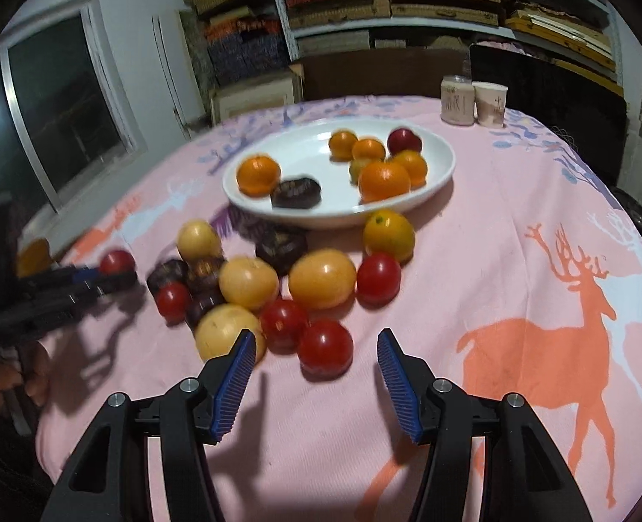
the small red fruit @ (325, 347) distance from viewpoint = 0.125 meters.
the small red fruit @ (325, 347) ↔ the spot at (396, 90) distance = 1.364 meters.
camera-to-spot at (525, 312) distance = 0.126 meters.
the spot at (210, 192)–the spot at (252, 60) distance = 1.479 meters.
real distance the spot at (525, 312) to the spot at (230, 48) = 1.893 meters.
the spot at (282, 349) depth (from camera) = 0.154 meters.
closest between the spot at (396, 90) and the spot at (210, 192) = The spot at (210, 192).
